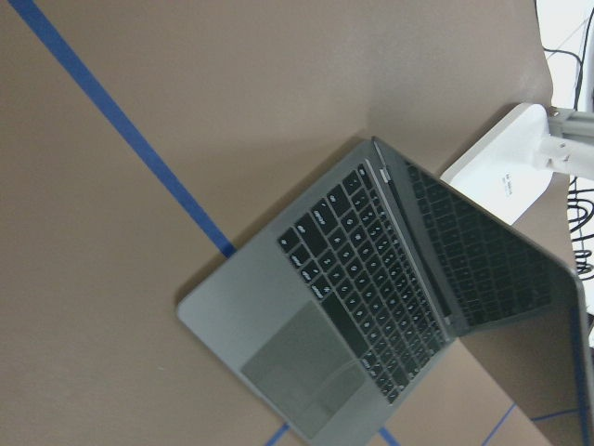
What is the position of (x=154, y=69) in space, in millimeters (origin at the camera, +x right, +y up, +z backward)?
(-86, 94, -261)

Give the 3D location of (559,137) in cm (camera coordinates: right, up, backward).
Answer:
(28.3, 9.4, -46.4)

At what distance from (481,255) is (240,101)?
193 mm

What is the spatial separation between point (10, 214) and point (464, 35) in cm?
39.0

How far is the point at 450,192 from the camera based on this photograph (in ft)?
0.869

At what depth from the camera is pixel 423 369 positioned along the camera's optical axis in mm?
514

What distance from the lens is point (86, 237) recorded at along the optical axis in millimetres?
268

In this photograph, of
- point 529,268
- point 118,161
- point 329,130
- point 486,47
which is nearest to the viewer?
point 529,268

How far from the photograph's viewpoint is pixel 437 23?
0.375 metres

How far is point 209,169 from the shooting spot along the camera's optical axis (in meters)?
0.299

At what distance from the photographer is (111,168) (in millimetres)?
264

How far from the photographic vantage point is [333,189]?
35.8cm

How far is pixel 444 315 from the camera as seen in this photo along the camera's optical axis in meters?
0.504

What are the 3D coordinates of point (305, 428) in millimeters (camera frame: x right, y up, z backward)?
(9, -203, -428)

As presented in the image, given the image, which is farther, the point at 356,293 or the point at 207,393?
the point at 356,293

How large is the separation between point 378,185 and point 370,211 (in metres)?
0.024

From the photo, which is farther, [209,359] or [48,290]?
[209,359]

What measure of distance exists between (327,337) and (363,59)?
0.810 ft

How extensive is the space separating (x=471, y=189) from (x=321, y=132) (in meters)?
0.193

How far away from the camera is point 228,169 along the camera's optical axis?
12.08 inches

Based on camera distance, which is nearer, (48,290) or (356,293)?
(48,290)

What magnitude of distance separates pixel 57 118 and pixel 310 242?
0.667 ft

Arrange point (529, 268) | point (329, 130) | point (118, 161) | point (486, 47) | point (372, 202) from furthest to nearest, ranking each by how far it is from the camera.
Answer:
point (486, 47)
point (372, 202)
point (329, 130)
point (118, 161)
point (529, 268)
